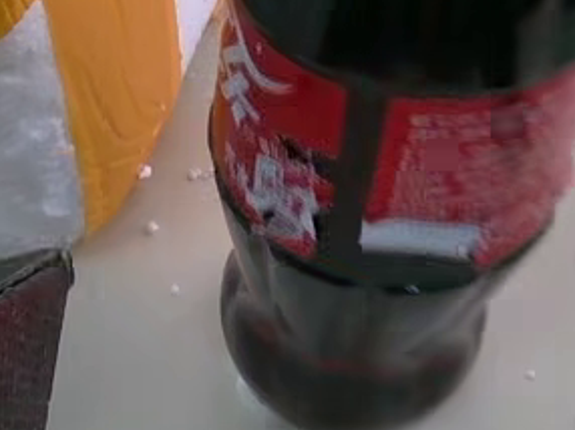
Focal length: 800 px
Is it the point at <67, 19> or the bottle at pixel <417, 95> that's farther from the camera?
A. the point at <67, 19> B. the bottle at pixel <417, 95>

A

Is it the point at <425, 189> or the point at <129, 173> that's farther from the camera?
A. the point at <425, 189> B. the point at <129, 173>

B

Is it the point at <443, 420> or the point at <443, 187> that's farther from the camera?
A. the point at <443, 187> B. the point at <443, 420>

B

Camera-to-point at <366, 153> range?
A. 10.1 cm B. 5.1 cm

A

What depth does the camera see the point at <523, 185> at?
A. 10.9 cm B. 5.0 cm C. 51.4 cm D. 23.7 cm

A

